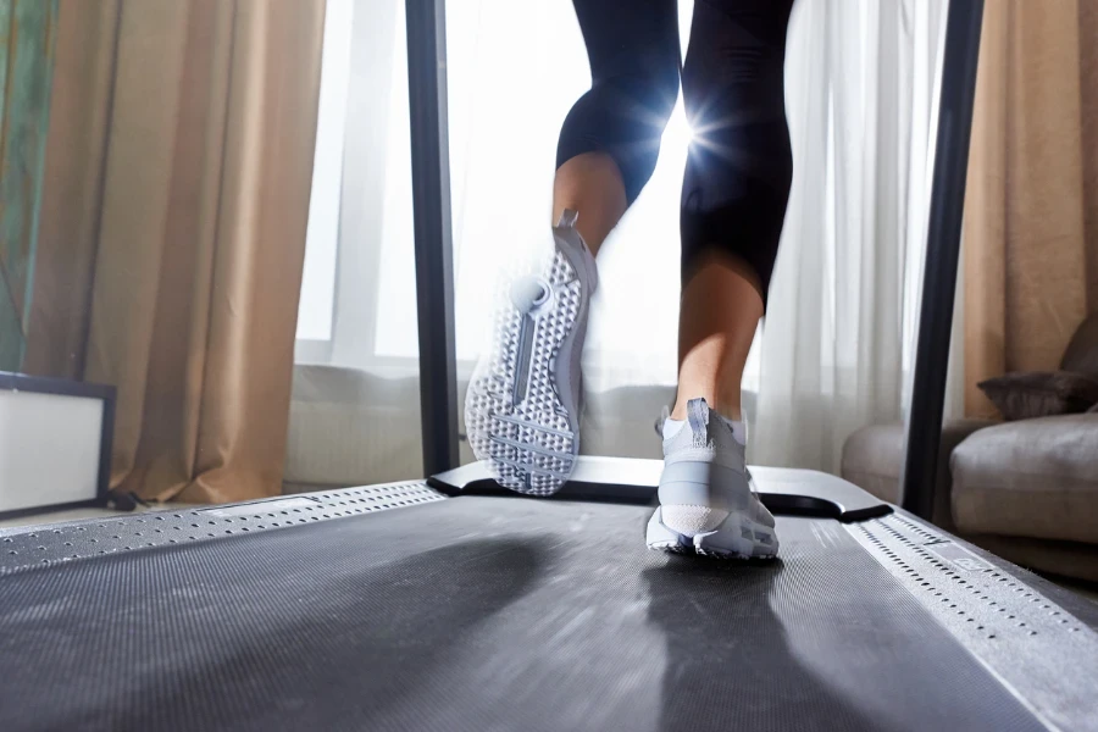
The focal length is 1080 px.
> how wide the white sneaker @ x=536, y=370 is, in cm? No need to be exact. Number only.
9
> The white sneaker @ x=536, y=370: how long, in cm? No need to be exact. Number only.
25
> Tell me the distance from the viewpoint to the white sneaker @ x=536, y=370. Use cm. No need to be exact. Number only.
95
